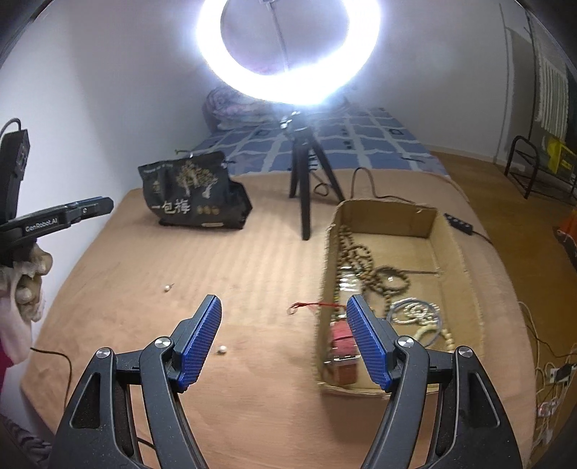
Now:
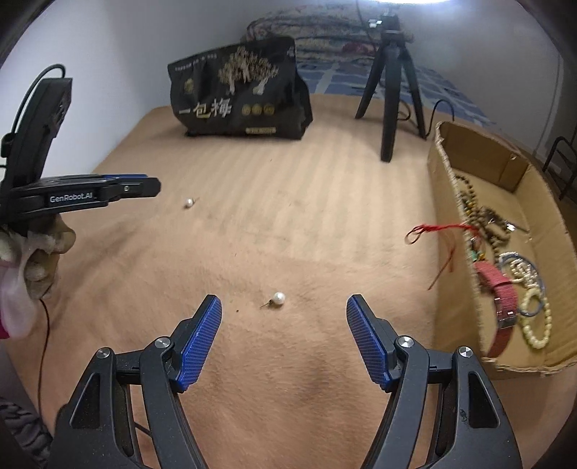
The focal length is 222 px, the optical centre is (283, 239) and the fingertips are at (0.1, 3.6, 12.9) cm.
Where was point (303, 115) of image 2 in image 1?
[243, 207]
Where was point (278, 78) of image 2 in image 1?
[218, 185]
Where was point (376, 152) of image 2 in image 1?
[297, 233]
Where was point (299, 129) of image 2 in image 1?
[240, 220]
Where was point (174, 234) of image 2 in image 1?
[159, 311]
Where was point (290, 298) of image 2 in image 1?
[229, 348]
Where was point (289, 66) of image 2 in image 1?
[224, 175]
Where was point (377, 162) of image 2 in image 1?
[297, 243]
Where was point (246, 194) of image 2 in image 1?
[203, 281]
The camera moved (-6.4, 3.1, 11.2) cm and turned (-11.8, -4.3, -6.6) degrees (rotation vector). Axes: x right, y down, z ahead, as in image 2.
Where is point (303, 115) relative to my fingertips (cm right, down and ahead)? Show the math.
Match in image 1: (243, 207)
Lens distortion: too large to triangulate
Depth by eye ≈ 27.7 cm
Right of the camera ≈ 2.7 cm
Down from the camera ≈ -17.6 cm
From the fingertips = (right, down, depth) − fingertips = (2.7, -17.6, 27.7) − (0.1, 3.6, 12.9) = (2.6, -21.2, 14.8) cm
Would the fingertips close on that exact spot? no
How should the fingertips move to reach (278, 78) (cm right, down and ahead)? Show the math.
Match in image 1: (218, 185)
Lens distortion: too large to triangulate
Depth by eye ≈ 23.0 cm
Right of the camera ≈ -0.6 cm
Down from the camera ≈ -20.7 cm
From the fingertips = (right, down, depth) − fingertips = (-0.6, -20.7, 23.0) − (0.1, 3.6, 12.9) = (-0.7, -24.3, 10.1) cm
Would the fingertips close on that exact spot? no
